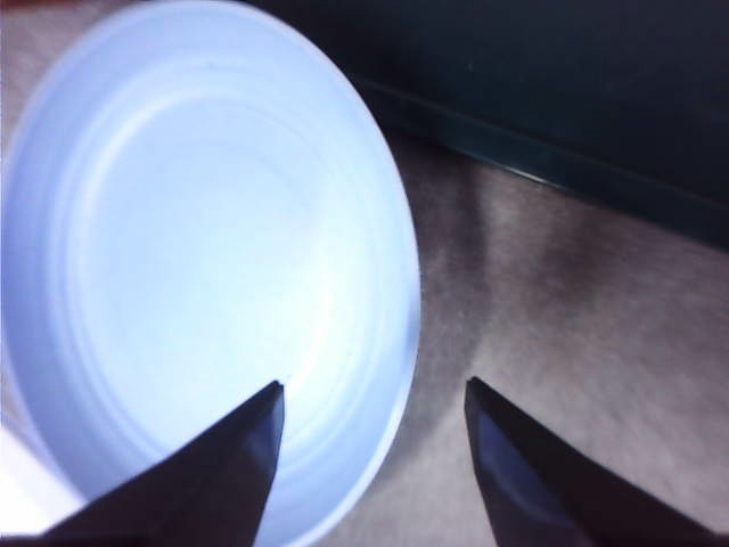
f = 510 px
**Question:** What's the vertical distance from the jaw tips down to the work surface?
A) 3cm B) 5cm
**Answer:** B) 5cm

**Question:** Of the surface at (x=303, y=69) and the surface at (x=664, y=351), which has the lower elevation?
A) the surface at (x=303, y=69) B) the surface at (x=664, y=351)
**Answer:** B) the surface at (x=664, y=351)

